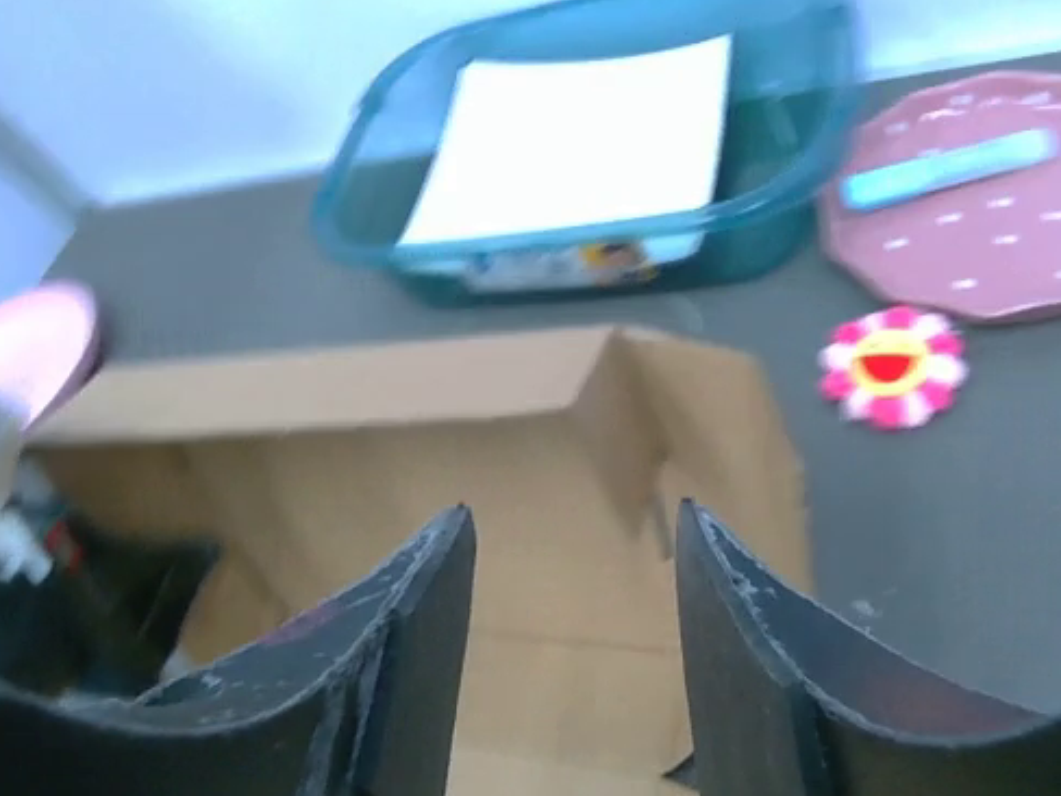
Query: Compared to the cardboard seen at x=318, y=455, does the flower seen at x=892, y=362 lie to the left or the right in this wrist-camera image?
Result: right
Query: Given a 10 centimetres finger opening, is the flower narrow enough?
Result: Yes
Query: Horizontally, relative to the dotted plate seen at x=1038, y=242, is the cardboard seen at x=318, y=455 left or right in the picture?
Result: left
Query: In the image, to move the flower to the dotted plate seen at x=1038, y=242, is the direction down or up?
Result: up
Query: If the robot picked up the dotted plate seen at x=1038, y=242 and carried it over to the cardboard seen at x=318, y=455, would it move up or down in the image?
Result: down
